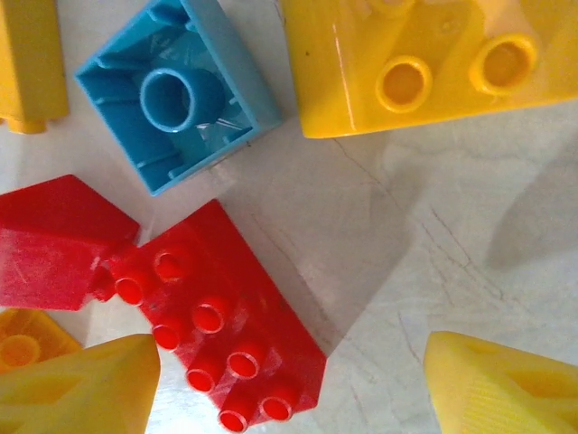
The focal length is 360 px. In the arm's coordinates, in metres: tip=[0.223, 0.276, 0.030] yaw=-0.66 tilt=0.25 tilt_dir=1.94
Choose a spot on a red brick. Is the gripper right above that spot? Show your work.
Red brick: at (225, 334)
Where the gripper would land: (294, 338)
Gap right in the image ≈ -0.017 m
Gap up in the image ≈ 0.003 m
Image right, in the arm's axes = (cos(yaw), sin(yaw)) = (cos(-0.66), sin(-0.66)) = (0.790, -0.613)
Image up, in the arm's axes = (-sin(yaw), cos(yaw)) = (0.613, 0.790)
Move = gap right × image right + gap up × image up = -0.017 × (0.790, -0.613) + 0.003 × (0.613, 0.790) = (-0.012, 0.013) m
Target = tip + move = (0.223, 0.276) + (-0.012, 0.013) = (0.211, 0.289) m
Distance to move = √((-0.012)² + 0.013²) = 0.018 m
Lined up (within 0.02 m)? 0.018 < 0.02, so yes
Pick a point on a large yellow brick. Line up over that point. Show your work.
Large yellow brick: at (425, 63)
Where the gripper would land: (294, 338)
Gap right in the image ≈ 0.026 m
Gap up in the image ≈ 0.068 m
Image right, in the arm's axes = (cos(yaw), sin(yaw)) = (cos(-0.66), sin(-0.66)) = (0.790, -0.613)
Image up, in the arm's axes = (-sin(yaw), cos(yaw)) = (0.613, 0.790)
Move = gap right × image right + gap up × image up = 0.026 × (0.790, -0.613) + 0.068 × (0.613, 0.790) = (0.062, 0.038) m
Target = tip + move = (0.223, 0.276) + (0.062, 0.038) = (0.285, 0.314) m
Distance to move = √(0.062² + 0.038²) = 0.073 m
Lined up already (within 0.02 m)? 0.073 ≥ 0.02, so no
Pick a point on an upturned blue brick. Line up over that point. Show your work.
Upturned blue brick: at (175, 90)
Where the gripper would land: (294, 338)
Gap right in the image ≈ -0.027 m
Gap up in the image ≈ 0.065 m
Image right, in the arm's axes = (cos(yaw), sin(yaw)) = (cos(-0.66), sin(-0.66)) = (0.790, -0.613)
Image up, in the arm's axes = (-sin(yaw), cos(yaw)) = (0.613, 0.790)
Move = gap right × image right + gap up × image up = -0.027 × (0.790, -0.613) + 0.065 × (0.613, 0.790) = (0.019, 0.068) m
Target = tip + move = (0.223, 0.276) + (0.019, 0.068) = (0.242, 0.344) m
Distance to move = √(0.019² + 0.068²) = 0.071 m
Lined up already (within 0.02 m)? 0.071 ≥ 0.02, so no
